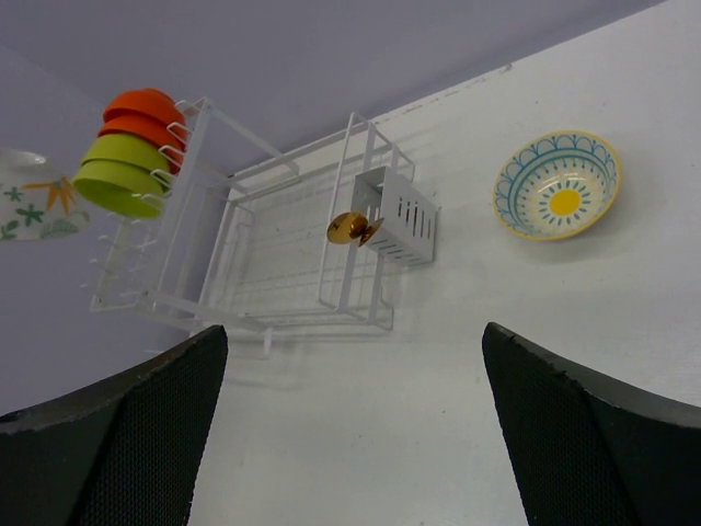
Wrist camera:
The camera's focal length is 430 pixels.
(1) Compute the depth of the point at 617,369 in camera coordinates. [cm] Tell me briefly.
Solution: Close to 38.5 cm.
(2) distance from camera to the point at 457,352 (cm)? Answer in a sentence.
Solution: Its depth is about 49.2 cm.
(3) Give me the depth of the point at 670,52. [cm] Tell me briefly.
Solution: 45.4 cm from the camera.
(4) Quick one: depth of the point at 163,179 (cm)? Answer in a sentence.
Solution: I'd estimate 57.2 cm.
(5) Can you measure the point at 203,404 to the point at 670,52 (cm)? Tell me briefly.
Solution: 57.0 cm
(6) Could you check if the point at 81,323 is closer to the camera than 50 cm?
Solution: no
